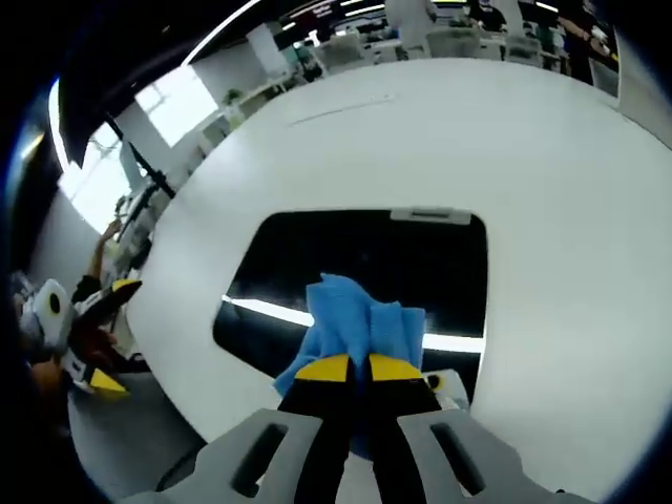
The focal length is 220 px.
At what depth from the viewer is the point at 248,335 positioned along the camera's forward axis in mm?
168

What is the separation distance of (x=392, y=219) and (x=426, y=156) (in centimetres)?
10.5

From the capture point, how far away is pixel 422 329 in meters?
0.114

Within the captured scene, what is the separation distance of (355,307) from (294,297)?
71 mm

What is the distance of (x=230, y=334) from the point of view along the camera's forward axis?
6.90 inches

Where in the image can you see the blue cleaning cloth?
[360, 322]

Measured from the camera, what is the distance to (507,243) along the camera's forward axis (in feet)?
0.456

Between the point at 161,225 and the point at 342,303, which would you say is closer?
the point at 342,303

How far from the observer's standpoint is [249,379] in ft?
0.492

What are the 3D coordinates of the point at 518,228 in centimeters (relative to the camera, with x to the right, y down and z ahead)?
(13.9, -2.3, 14.1)

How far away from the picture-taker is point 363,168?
24.6 cm

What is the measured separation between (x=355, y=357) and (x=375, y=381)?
2.4 centimetres

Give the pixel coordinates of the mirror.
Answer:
[357,263]

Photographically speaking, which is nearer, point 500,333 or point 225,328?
point 500,333

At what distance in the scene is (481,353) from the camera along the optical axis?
104mm

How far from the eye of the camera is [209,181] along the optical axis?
464mm

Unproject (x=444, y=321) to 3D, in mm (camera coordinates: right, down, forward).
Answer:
(59, 40, 124)

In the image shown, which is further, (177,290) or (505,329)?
(177,290)

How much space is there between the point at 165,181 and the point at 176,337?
911mm
